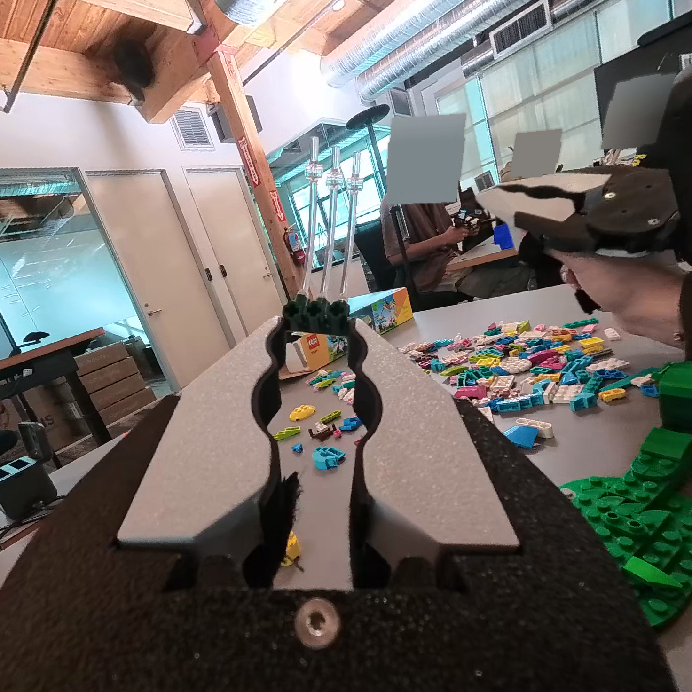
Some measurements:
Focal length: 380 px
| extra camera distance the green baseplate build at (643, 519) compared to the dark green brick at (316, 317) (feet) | 0.1 |
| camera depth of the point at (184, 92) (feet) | 12.6 |
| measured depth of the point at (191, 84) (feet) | 12.3 |
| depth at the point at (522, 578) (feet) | 0.2 |
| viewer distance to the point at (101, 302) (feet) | 11.9 |
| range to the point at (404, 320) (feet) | 2.4 |
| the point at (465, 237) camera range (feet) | 7.2 |
